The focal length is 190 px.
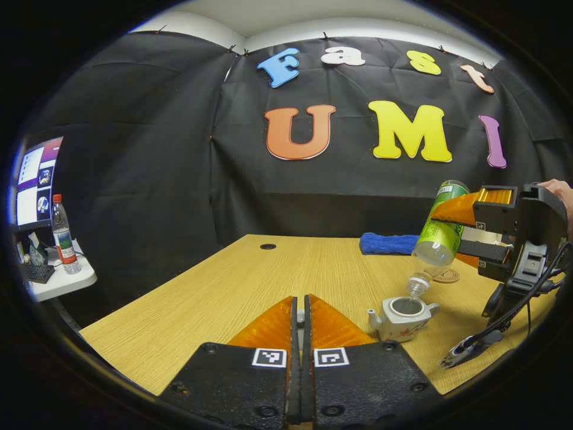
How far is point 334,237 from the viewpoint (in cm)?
70.6

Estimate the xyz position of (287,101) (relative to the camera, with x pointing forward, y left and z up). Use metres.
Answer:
(0.736, 0.003, 0.596)

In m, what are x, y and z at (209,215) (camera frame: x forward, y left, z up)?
(0.820, 0.350, -0.003)

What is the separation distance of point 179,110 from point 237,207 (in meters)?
0.585

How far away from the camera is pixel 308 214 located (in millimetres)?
735

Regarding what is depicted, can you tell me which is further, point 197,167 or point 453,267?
point 197,167

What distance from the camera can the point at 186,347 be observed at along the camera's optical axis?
0.153 metres

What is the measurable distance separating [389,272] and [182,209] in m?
0.758

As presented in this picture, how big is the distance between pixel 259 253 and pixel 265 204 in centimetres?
29.4

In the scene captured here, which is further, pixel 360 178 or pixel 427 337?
pixel 360 178

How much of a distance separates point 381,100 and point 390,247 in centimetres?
68.0

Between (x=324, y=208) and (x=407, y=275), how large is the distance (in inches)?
16.81

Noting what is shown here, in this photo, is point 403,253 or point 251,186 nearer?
point 403,253

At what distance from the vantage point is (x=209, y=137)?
78.7 cm

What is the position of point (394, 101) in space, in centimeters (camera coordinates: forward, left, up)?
(57.1, -44.0, 55.3)

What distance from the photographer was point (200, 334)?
0.185 meters

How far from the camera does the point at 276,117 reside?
0.753 m

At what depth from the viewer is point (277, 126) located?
0.754 m

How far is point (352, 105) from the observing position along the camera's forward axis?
647 mm

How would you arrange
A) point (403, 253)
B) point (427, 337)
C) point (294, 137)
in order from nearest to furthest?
point (427, 337) < point (403, 253) < point (294, 137)

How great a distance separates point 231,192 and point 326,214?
427 millimetres

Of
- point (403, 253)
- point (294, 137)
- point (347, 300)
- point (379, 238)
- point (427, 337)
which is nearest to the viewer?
point (427, 337)

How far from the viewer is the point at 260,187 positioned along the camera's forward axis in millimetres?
778
